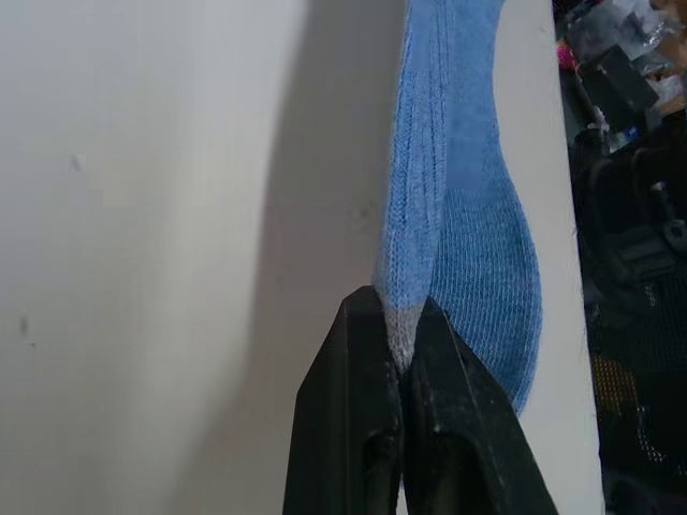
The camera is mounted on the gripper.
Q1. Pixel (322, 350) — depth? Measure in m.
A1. 0.068 m

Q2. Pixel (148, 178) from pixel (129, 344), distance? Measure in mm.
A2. 38 mm

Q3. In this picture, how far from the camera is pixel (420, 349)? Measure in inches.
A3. 2.6 in

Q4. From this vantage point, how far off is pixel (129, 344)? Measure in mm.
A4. 89 mm

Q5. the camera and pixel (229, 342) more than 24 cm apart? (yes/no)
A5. no

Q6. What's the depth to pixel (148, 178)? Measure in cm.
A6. 9.8 cm

